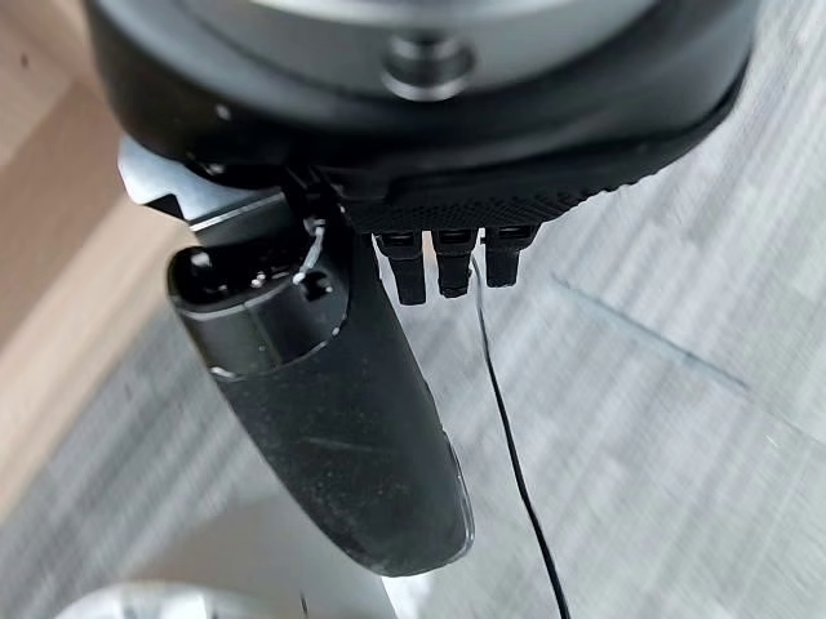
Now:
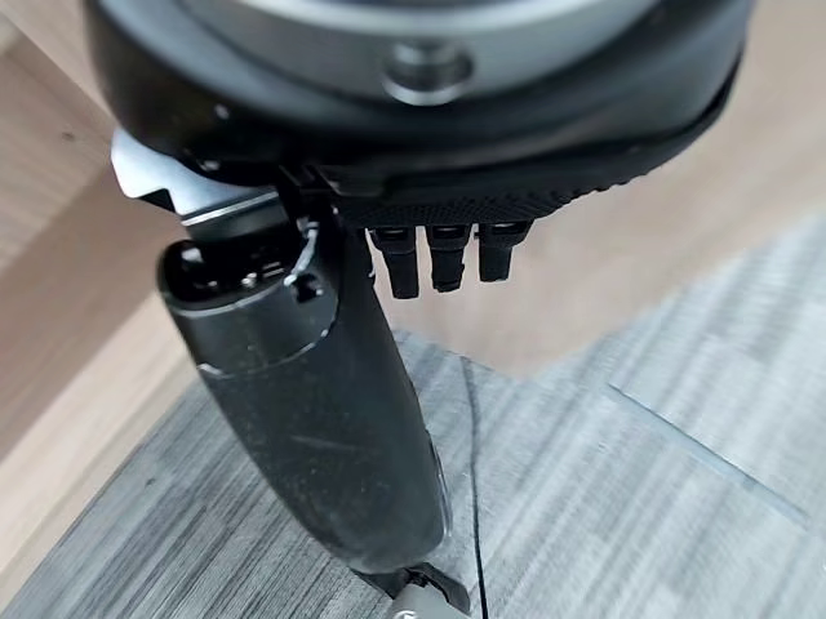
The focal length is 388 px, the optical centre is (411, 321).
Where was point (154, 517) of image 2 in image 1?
[134, 424]
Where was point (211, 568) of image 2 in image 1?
[188, 464]
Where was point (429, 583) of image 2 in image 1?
hidden
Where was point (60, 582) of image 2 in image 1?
[50, 488]
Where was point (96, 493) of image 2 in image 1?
[80, 404]
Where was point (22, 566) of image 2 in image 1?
[13, 470]
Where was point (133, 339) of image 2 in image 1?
[101, 255]
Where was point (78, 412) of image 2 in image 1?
[55, 323]
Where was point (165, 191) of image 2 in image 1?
on the gripper
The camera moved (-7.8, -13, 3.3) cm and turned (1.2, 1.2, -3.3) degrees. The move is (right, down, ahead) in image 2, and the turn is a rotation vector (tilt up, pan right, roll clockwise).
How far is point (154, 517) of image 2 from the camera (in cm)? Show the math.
In image 1: (134, 424)
Lens distortion: small
Corrected for the turn = (134, 424) rotated by (-1.2, -1.2, 3.3) degrees = (114, 418)
Parallax in y = 418 - 517 = -99 px
Pixels from centre = 418 - 321 = 97 px
Depth = (focal length * move down - pixels from centre * move ahead) / parallax = (388 * (-13) - 97 * 3.3) / (-99) = (-5044 - 320.1) / (-99) = -5364.1 / (-99) = 54.2 cm
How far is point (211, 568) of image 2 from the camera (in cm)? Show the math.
In image 1: (188, 464)
Lens distortion: small
Corrected for the turn = (188, 464) rotated by (-1.2, -1.2, 3.3) degrees = (167, 462)
Parallax in y = 462 - 568 = -106 px
Pixels from centre = 462 - 321 = 141 px
Depth = (focal length * move down - pixels from centre * move ahead) / parallax = (388 * (-13) - 141 * 3.3) / (-106) = (-5044 - 465.3) / (-106) = -5509.3 / (-106) = 52.0 cm
